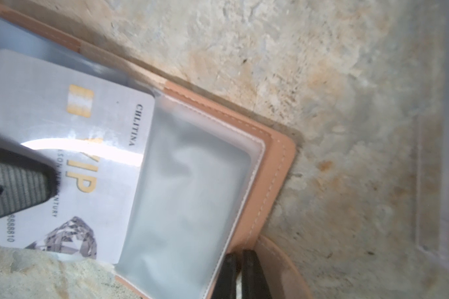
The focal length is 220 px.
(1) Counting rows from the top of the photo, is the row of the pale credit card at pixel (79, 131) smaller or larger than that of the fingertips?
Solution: smaller
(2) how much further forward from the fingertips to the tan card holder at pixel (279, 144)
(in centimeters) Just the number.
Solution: 1.3
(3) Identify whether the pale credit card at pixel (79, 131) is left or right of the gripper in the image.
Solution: left
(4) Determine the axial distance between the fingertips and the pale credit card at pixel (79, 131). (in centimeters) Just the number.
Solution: 2.2
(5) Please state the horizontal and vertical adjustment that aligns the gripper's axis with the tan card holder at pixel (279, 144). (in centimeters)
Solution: right by 1.4, up by 4.6
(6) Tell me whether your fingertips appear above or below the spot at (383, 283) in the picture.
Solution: above
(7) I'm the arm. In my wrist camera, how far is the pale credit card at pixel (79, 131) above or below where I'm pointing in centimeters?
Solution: up by 4.7
